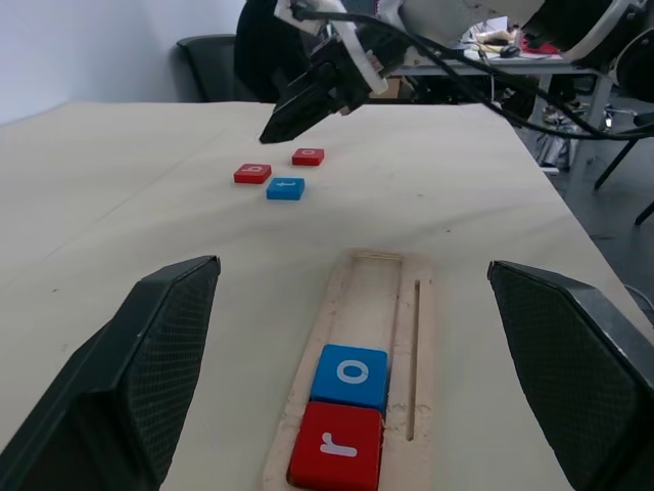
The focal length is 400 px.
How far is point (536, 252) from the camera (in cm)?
27.1
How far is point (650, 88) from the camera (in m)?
0.258
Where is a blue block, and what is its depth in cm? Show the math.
Pixel: (351, 377)
Endpoints: (316, 370), (388, 383)
Apparent size = sqrt((388 - 316)^2 + (383 - 370)^2) = 73 px
Physical size: about 3.0 cm
Depth = focal length * physical size / apparent size = 400 * 3.0 / 73 = 16.4 cm
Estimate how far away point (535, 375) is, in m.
0.081
